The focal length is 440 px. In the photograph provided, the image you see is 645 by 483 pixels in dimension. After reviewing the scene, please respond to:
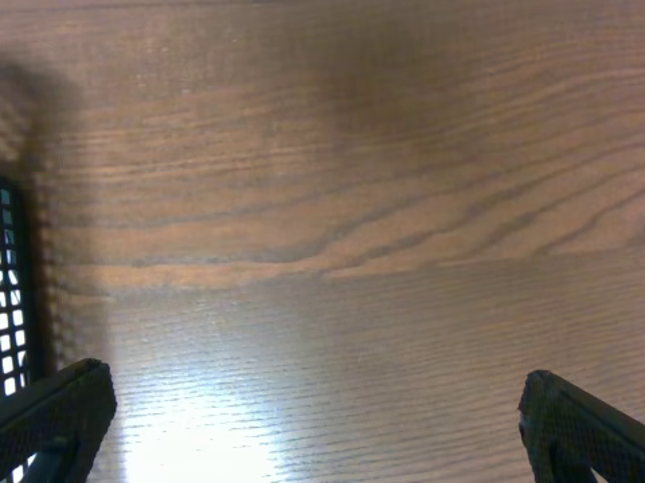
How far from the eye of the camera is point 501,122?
30.0 cm

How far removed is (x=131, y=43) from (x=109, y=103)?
0.144ft

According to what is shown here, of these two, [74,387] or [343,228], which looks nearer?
[74,387]

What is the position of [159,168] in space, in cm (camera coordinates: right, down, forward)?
(-10.9, -4.9, 28.8)

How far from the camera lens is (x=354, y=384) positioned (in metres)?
0.289

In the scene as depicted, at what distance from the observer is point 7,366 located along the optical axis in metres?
0.245

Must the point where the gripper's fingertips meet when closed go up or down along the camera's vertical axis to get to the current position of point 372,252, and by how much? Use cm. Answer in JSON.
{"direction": "up", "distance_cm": 2.7}

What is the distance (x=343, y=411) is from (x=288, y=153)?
17.5 centimetres

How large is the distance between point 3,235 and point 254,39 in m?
0.200

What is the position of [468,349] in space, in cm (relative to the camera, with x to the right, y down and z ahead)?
(9.7, 7.2, 29.4)

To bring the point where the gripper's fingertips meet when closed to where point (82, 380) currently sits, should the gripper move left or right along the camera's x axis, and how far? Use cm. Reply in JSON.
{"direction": "left", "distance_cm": 4.7}

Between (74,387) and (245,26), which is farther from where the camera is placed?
(245,26)

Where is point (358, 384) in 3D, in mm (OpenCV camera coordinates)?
(23, 95, 289)

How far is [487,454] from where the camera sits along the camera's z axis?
0.291 meters

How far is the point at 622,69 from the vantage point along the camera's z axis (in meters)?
0.306

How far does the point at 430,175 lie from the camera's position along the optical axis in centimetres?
29.7

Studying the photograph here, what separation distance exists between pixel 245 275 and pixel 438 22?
8.61 inches

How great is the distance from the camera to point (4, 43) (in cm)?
28.6

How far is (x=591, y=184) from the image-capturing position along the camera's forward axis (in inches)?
11.89

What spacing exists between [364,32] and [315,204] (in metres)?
0.123

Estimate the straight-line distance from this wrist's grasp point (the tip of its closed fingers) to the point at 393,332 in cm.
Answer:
20.4

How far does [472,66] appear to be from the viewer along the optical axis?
301 millimetres

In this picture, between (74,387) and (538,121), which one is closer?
(74,387)

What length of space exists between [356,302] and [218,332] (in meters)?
0.093

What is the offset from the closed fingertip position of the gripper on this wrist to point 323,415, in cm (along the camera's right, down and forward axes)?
(0.3, 8.0, 19.2)
